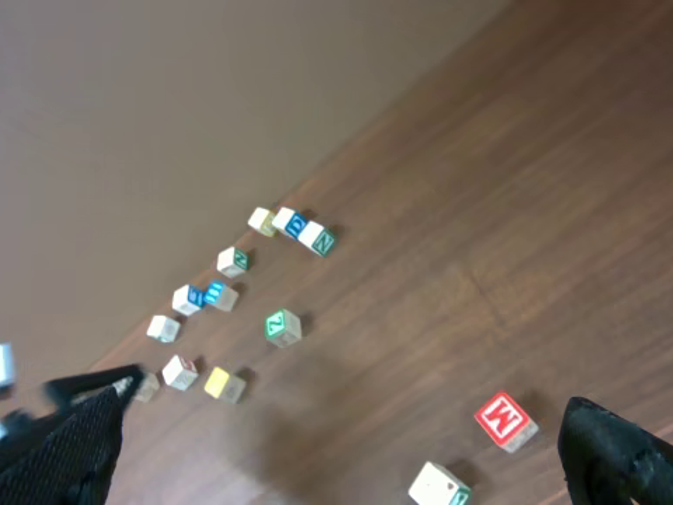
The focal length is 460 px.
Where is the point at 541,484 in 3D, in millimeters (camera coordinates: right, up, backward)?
(152, -172, -333)

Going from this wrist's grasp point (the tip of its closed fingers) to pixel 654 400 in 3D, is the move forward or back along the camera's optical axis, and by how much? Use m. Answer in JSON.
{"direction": "forward", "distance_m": 0.225}

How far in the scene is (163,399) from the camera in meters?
0.631

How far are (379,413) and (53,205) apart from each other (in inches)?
19.20

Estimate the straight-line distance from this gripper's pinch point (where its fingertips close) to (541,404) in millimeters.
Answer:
323

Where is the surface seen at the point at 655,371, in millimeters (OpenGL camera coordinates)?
(234, -87, -328)

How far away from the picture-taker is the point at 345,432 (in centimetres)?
44.5

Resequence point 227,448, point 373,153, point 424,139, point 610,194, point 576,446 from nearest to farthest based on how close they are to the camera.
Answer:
1. point 576,446
2. point 610,194
3. point 227,448
4. point 424,139
5. point 373,153

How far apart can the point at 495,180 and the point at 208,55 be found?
0.367 m

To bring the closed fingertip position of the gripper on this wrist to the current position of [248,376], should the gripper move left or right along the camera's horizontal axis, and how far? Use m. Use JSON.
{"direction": "left", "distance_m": 0.108}

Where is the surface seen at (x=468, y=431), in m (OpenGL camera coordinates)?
(0.112, -0.151, -0.381)

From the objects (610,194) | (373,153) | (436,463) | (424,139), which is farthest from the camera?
(373,153)

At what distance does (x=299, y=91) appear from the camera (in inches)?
24.09

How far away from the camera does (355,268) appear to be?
54.7 cm

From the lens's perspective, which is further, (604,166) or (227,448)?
(227,448)

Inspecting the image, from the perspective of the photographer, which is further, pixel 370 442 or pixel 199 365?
pixel 199 365

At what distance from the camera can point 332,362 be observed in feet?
1.628

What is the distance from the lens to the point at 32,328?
0.697 meters

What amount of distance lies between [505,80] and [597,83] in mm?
111

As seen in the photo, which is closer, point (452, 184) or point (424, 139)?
point (452, 184)

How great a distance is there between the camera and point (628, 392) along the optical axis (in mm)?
330

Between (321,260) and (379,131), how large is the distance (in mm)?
214

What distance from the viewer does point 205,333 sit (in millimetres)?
650

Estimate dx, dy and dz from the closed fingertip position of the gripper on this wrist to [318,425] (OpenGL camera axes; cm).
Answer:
(-1.8, -14.3, -37.2)

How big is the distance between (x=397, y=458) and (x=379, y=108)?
1.564 feet

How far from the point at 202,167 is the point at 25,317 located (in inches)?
14.04

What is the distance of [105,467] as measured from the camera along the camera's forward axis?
0.090 m
